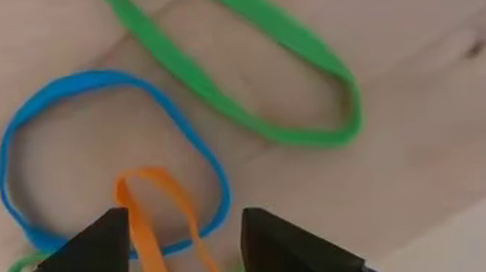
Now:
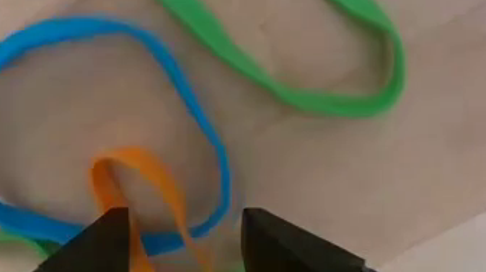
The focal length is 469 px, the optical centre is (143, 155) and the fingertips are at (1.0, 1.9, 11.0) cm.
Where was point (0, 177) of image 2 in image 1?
[39, 207]
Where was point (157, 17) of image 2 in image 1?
[158, 76]
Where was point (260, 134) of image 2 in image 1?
[249, 162]
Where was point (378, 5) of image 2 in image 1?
[337, 57]
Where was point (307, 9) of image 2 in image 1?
[279, 64]
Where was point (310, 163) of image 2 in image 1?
[293, 184]
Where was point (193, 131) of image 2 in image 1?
[195, 156]
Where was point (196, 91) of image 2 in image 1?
[194, 126]
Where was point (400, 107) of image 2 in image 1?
[362, 137]
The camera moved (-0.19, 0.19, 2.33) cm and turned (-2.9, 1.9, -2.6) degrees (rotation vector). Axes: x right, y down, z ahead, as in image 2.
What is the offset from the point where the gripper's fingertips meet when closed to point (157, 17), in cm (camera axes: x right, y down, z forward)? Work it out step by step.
In image 1: (158, 76)
Lens distortion: small
Corrected for the turn = (158, 76) rotated by (2.9, -1.9, 2.6) degrees = (147, 52)
Shift in y = 52 − 17 = 35 px
Pixels from centre = 52 − 155 = -103 px
Depth = (focal length × move down − pixels from centre × move ahead) ÷ shift = (469 × 0.19 − (-103) × 2.33) ÷ 35 = (89.11 − (-239.99)) ÷ 35 = 329.1 ÷ 35 = 9.4 cm
Right of the camera = (x − centre x) × depth ÷ focal length = (157 − 143) × 9.4 ÷ 469 = 0.3 cm
Down from the camera = (y − centre y) × depth ÷ focal length = (17 − 155) × 9.4 ÷ 469 = -2.8 cm
Offset = (right, down, depth) − fingertips = (0.3, -2.8, 9.4) − (1.0, 1.9, 11.0) = (-0.7, -4.7, -1.6) cm
Between the fingers? no
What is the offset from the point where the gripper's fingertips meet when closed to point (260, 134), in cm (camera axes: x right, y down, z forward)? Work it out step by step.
In image 1: (249, 162)
Lens distortion: small
Corrected for the turn = (249, 162) rotated by (2.9, -1.9, 2.6) degrees = (233, 143)
Shift in x = 233 − 260 = -27 px
Pixels from centre = 233 − 143 = 90 px
Depth = (focal length × move right − pixels from centre × move ahead) ÷ shift = (469 × (-0.19) − 90 × 2.33) ÷ (-27) = (-89.11 − 209.7) ÷ (-27) = -298.81 ÷ (-27) = 11.1 cm
Right of the camera = (x − centre x) × depth ÷ focal length = (260 − 143) × 11.1 ÷ 469 = 2.8 cm
Down from the camera = (y − centre y) × depth ÷ focal length = (134 − 155) × 11.1 ÷ 469 = -0.5 cm
Offset = (right, down, depth) − fingertips = (2.8, -0.5, 11.1) − (1.0, 1.9, 11.0) = (1.8, -2.4, 0.1) cm
Between the fingers? no
